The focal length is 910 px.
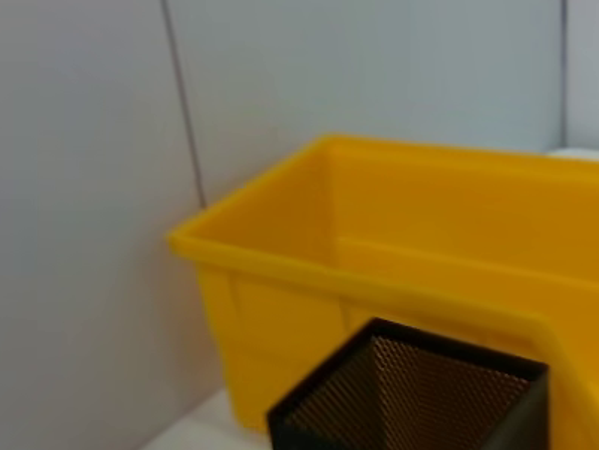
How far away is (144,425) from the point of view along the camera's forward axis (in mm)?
489

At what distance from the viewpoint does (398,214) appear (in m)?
0.525

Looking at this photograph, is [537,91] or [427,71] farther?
[537,91]

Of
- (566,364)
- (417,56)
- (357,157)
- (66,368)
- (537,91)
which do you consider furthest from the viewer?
(537,91)

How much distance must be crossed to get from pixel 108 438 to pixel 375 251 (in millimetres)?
189

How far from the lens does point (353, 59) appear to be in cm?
56.5

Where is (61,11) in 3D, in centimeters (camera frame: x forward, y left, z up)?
(39.5, 10.4, 9.4)

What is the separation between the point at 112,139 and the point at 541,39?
1.440 feet

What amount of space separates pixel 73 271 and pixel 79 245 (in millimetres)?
12

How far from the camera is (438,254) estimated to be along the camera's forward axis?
1.714 feet

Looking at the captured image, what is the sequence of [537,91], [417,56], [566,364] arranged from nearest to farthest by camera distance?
[566,364], [417,56], [537,91]

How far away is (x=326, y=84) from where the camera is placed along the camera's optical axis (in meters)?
0.550

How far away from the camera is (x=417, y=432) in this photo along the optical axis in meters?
0.387

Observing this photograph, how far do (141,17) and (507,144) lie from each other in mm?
392

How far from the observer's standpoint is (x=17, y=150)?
0.389m

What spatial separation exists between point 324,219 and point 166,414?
0.146m

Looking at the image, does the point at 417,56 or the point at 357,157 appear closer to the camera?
the point at 357,157

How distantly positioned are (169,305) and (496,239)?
0.584 feet

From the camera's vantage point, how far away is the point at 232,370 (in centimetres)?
47.6

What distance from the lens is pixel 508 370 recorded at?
0.345m

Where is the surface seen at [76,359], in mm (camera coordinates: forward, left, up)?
(438, 109, -66)

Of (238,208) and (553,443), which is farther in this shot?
(238,208)

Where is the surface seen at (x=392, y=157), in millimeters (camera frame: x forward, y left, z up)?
(517, -51, 37)
